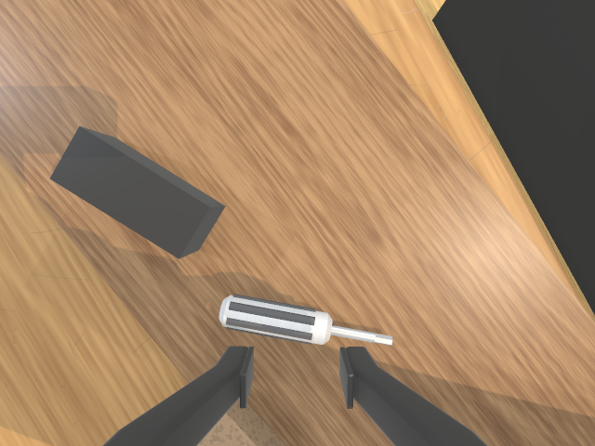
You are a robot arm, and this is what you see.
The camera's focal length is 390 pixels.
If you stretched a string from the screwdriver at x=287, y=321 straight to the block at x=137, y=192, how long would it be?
Around 0.103m
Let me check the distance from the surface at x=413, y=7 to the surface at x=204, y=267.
Around 0.191m
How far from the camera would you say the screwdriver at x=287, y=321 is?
Around 0.213m
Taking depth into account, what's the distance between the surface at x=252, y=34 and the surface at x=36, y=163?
Around 0.147m
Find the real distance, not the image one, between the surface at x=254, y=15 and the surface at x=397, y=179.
Around 0.124m
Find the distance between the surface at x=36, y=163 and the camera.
Around 0.231m
